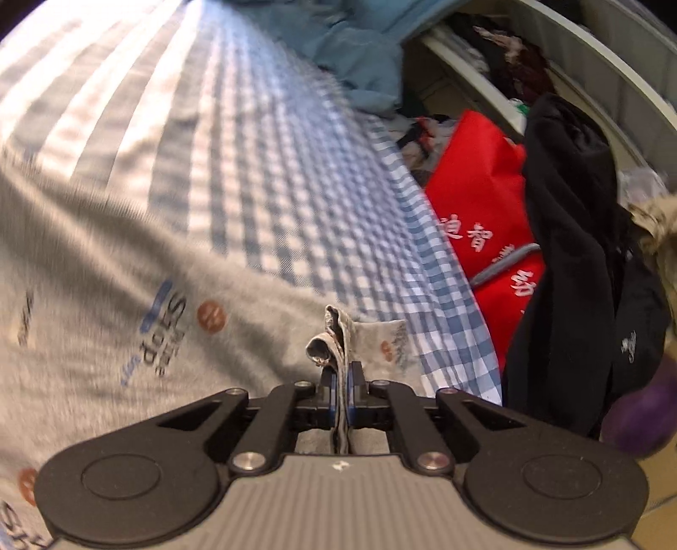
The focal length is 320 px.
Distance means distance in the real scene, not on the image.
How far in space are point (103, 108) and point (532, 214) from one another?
0.56 m

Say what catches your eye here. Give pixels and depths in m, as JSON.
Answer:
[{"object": "red bag", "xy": [478, 212], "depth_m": 0.509}, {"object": "blue cloth", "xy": [351, 55], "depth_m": 0.801}, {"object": "blue checked bed sheet", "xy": [254, 169], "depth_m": 0.274}, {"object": "hanging black garment", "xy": [571, 254], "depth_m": 0.341}]

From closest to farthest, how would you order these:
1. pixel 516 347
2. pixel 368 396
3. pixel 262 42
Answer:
pixel 368 396, pixel 516 347, pixel 262 42

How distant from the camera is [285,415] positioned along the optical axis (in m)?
0.08

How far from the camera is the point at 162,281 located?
141 millimetres

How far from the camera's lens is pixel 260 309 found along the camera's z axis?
0.580 feet

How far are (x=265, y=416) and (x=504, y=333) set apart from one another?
49.2cm

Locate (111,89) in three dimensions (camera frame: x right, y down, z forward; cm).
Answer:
(-19.8, -17.5, 17.0)

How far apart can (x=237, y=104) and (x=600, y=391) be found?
0.65 m

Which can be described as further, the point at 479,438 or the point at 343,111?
the point at 343,111

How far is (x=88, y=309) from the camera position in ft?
0.36

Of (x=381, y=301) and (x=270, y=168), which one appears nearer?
(x=270, y=168)

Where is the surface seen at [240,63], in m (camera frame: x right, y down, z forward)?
(-0.156, -0.356, 0.372)

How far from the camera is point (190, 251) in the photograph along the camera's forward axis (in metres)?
0.15

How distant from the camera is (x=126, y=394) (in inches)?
4.41

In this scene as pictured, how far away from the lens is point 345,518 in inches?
1.79

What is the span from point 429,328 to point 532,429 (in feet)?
1.09

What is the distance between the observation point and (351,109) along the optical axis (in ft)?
2.21
